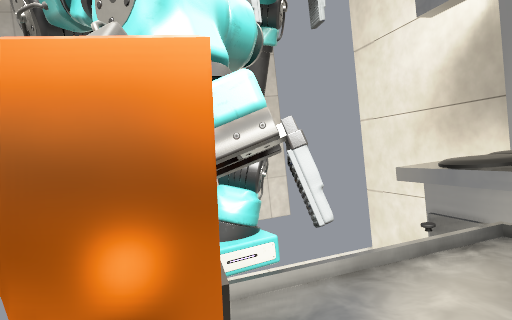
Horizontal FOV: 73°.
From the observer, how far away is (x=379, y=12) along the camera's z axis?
2616mm

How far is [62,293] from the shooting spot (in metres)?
0.131

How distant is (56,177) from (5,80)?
0.033 m

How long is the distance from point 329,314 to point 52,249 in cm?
30.7

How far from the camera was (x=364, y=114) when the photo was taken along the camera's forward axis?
9.651ft

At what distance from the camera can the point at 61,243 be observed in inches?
4.88

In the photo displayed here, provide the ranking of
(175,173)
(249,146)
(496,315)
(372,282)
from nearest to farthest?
(175,173) → (249,146) → (496,315) → (372,282)

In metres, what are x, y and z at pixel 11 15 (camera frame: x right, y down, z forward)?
(-2.940, -1.738, 4.168)

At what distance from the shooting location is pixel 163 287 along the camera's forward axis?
14.4cm

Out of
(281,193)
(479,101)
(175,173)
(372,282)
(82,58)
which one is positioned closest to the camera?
(82,58)

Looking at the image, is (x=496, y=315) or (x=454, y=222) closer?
(x=496, y=315)

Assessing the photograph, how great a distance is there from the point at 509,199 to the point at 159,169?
4.392ft

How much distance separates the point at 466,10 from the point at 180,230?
2.324m

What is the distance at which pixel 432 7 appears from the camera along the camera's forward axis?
1.392 metres

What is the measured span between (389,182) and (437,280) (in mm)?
2465

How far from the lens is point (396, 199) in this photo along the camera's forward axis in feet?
8.773

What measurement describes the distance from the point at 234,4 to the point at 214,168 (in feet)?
0.712

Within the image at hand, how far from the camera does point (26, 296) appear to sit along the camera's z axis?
0.127 m

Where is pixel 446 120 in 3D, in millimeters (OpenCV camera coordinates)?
(1178, -244, 2144)

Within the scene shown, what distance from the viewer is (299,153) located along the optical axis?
0.722ft

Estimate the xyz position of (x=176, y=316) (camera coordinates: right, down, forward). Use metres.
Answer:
(-0.035, 0.068, 0.151)

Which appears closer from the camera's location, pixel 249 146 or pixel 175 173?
pixel 175 173

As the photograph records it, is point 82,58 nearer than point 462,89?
Yes
